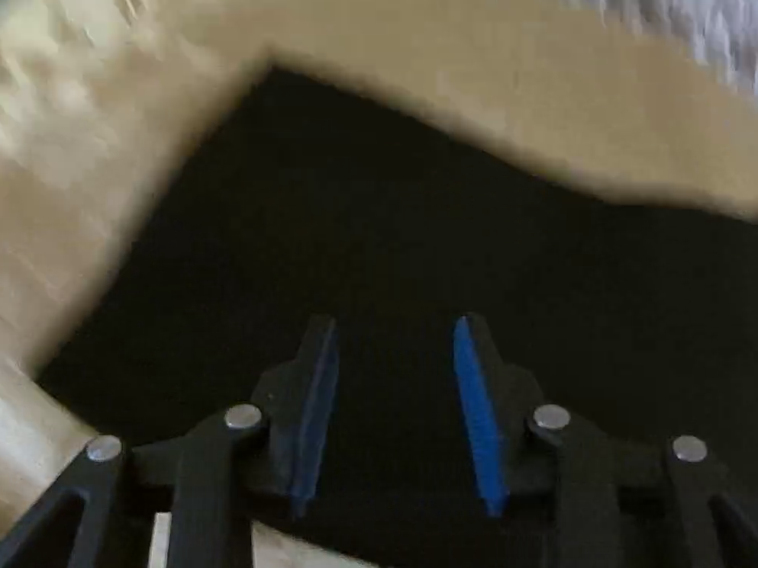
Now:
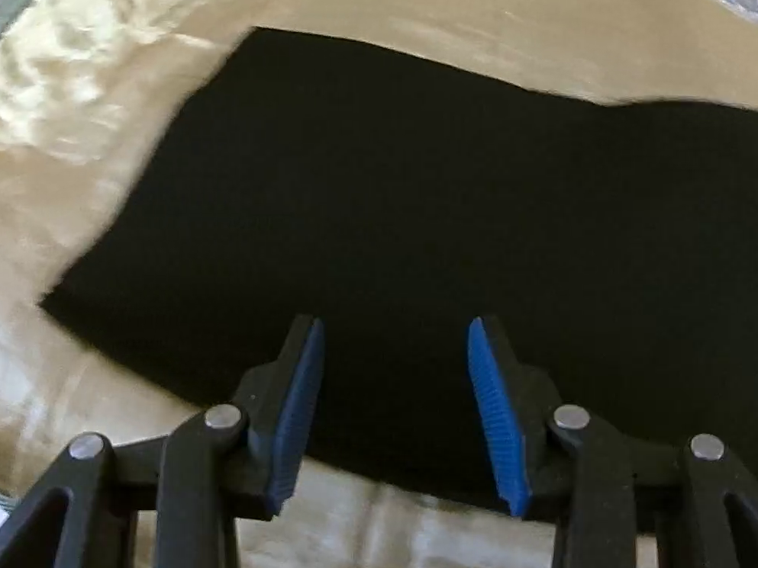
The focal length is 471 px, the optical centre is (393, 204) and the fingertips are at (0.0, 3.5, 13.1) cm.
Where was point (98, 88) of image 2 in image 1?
[92, 102]
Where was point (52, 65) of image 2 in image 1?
[40, 66]
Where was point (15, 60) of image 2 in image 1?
out of view
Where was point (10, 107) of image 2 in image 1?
out of view
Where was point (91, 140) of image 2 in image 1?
[81, 166]
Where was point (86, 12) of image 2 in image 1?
[86, 5]
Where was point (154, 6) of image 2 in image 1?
[162, 10]
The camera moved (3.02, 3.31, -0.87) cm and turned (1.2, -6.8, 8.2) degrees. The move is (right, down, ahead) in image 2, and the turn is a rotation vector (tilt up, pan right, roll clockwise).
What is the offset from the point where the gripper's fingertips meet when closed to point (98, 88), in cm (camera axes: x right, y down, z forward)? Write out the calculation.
Same point in image 1: (92, 102)
Lens distortion: too large to triangulate
Estimated depth ~ 19.6 cm
Right of the camera ~ -14.6 cm
Down from the camera ~ -5.7 cm
Offset = (right, down, depth) - fingertips = (-14.6, -5.7, 19.6) - (0.0, 3.5, 13.1) = (-14.6, -9.2, 6.5) cm
Between the fingers? no
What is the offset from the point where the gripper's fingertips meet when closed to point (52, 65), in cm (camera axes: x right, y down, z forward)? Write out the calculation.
Same point in image 1: (40, 66)
Lens distortion: too large to triangulate
Estimated depth ~ 18.2 cm
Right of the camera ~ -17.0 cm
Down from the camera ~ -6.9 cm
Offset = (right, down, depth) - fingertips = (-17.0, -6.9, 18.2) - (0.0, 3.5, 13.1) = (-17.0, -10.4, 5.1) cm
Between the fingers? no
